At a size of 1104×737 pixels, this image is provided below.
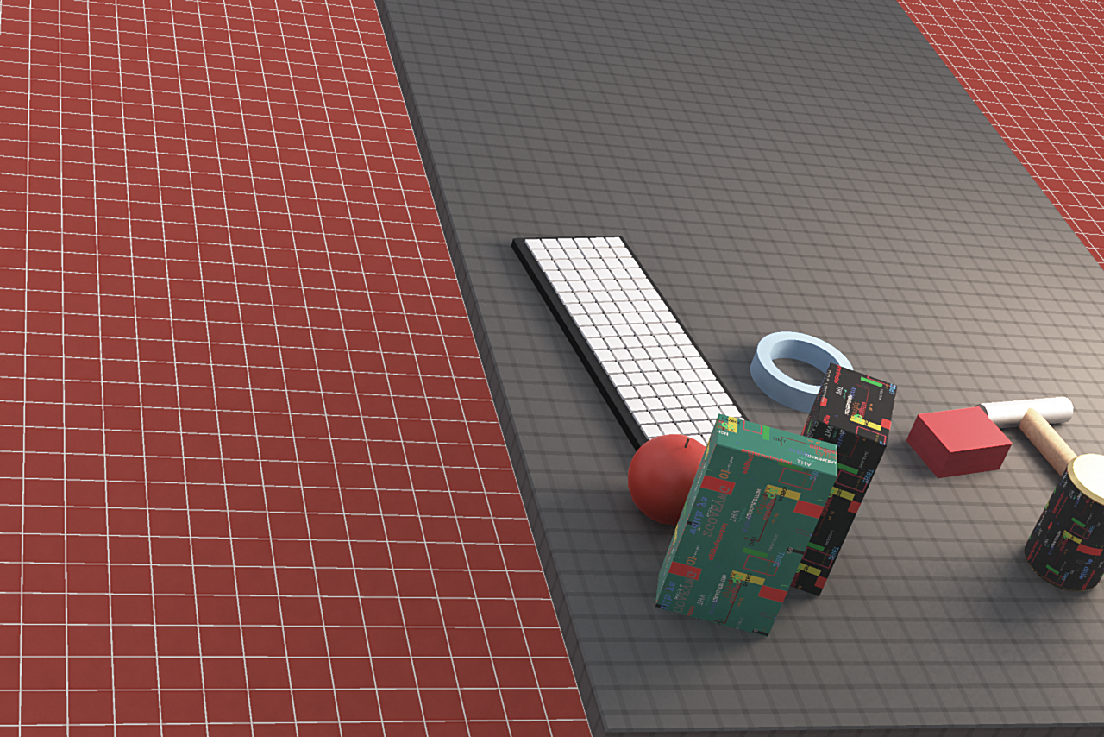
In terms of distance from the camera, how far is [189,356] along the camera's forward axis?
9.604 feet

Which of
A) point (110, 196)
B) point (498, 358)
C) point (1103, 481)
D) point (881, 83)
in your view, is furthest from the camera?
point (110, 196)

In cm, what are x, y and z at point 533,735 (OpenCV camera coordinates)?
(-2.5, 50.2, 245.0)

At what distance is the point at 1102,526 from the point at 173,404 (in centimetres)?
163.8

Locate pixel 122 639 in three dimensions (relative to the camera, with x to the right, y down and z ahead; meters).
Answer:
(-0.578, 0.365, 2.413)

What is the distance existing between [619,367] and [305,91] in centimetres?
213.3

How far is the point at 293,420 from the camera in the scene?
112.63 inches

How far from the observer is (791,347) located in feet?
6.050

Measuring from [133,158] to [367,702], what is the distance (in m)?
1.365

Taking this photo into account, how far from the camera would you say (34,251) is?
3.055 meters

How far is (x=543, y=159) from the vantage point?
2.062 meters

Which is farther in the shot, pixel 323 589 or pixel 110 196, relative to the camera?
pixel 110 196

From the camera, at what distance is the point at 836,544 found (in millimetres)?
1529

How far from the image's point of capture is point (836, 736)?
4.753 ft

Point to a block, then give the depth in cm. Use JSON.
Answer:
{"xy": [958, 442], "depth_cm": 174.3}

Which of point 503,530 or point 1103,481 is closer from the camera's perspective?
point 1103,481

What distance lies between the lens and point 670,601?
4.914 ft

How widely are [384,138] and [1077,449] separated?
2.068 metres
